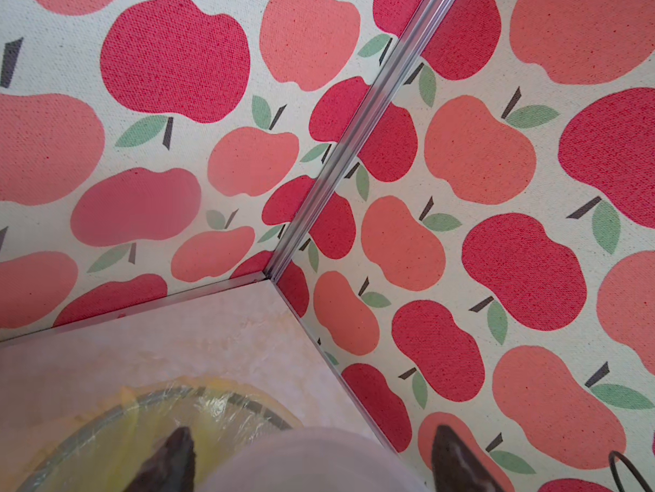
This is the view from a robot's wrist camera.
Find the depth of the spot at (515, 115). about 569 mm
For this image, determine the depth of the spot at (474, 89). about 600 mm
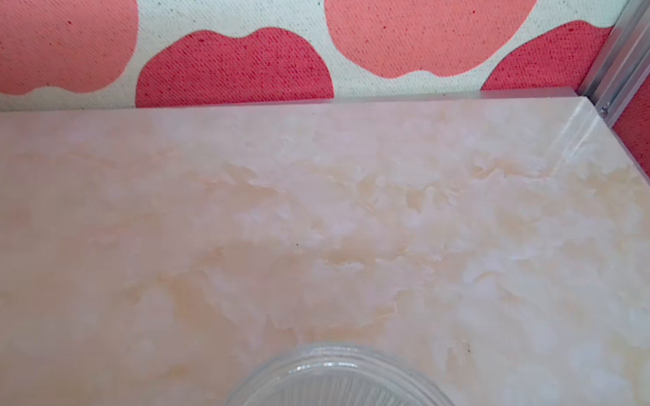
Find the depth of the spot at (135, 277). about 281 mm
For this image, determine the depth of the spot at (217, 391). about 244 mm
